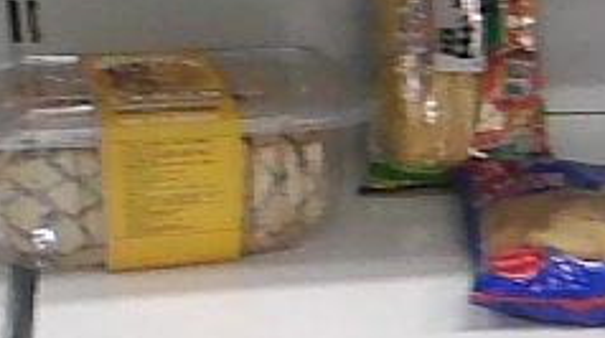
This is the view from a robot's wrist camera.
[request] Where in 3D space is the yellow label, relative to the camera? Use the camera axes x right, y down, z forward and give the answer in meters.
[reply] (-0.131, -0.056, 0.647)
